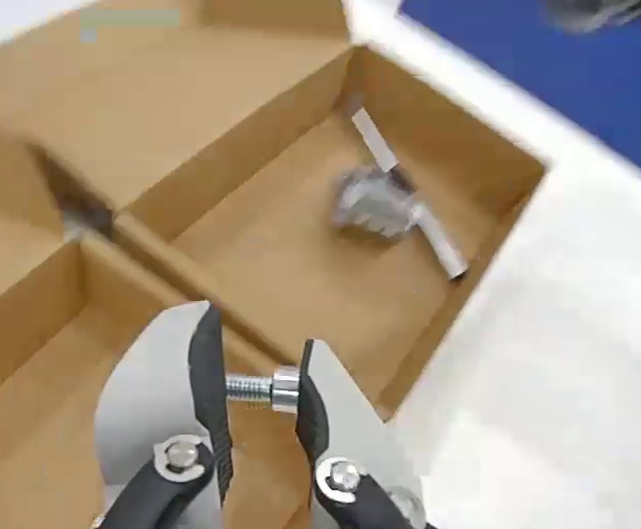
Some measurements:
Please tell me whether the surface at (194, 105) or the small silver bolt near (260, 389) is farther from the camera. the surface at (194, 105)
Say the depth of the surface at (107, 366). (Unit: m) about 0.313m
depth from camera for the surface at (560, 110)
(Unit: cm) about 94.5cm
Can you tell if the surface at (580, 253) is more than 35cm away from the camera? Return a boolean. true
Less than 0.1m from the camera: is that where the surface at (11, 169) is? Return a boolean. false
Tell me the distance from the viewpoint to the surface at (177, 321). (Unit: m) about 0.124m
